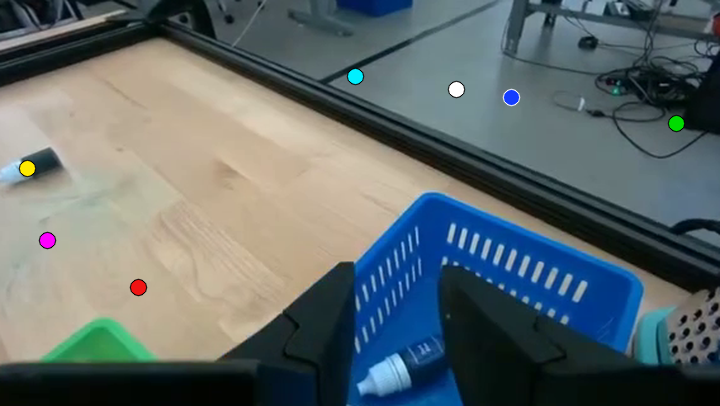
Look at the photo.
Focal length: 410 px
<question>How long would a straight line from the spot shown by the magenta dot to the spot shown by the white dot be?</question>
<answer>roughly 2.18 meters</answer>
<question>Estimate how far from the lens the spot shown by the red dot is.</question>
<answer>roughly 0.26 meters</answer>
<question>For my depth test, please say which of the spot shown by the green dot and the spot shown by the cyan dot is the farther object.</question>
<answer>the spot shown by the cyan dot</answer>
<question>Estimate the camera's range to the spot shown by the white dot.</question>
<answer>roughly 2.24 meters</answer>
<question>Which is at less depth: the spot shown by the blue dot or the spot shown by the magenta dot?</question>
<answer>the spot shown by the magenta dot</answer>
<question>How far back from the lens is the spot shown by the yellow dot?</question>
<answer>roughly 0.35 meters</answer>
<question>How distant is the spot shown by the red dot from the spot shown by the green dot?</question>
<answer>roughly 2.33 meters</answer>
